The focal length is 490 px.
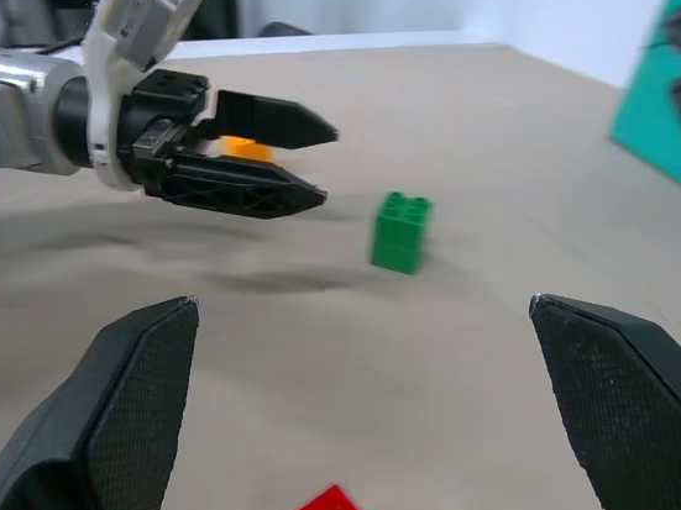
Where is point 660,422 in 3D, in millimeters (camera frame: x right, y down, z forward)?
(43, 23, 67)

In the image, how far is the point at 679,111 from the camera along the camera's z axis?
458 mm

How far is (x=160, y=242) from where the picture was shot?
317mm

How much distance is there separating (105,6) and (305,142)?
0.459 ft

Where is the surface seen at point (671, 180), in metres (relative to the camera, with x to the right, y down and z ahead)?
(0.314, -0.070, 0.475)

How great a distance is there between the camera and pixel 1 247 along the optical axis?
30.1 cm

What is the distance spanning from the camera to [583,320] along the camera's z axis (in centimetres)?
8.6

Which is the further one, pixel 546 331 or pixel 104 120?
pixel 104 120

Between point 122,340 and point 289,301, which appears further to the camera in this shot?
point 289,301

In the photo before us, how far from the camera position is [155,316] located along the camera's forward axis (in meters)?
0.082

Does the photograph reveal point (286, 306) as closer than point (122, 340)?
No

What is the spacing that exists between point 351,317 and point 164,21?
6.97 inches

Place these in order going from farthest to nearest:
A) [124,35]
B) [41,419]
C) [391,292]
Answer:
[391,292], [124,35], [41,419]

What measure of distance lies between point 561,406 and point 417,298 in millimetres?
204

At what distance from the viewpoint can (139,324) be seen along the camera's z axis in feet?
0.252

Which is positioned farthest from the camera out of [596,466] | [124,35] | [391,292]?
[391,292]

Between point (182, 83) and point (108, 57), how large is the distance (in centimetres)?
4.8

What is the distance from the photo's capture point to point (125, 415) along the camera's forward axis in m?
0.064

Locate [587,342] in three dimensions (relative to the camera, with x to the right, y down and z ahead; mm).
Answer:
(42, 15, 84)

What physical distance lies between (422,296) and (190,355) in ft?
0.713

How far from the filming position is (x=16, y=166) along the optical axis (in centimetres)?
27.0

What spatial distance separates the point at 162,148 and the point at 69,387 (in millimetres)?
202

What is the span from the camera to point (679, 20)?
1.479ft
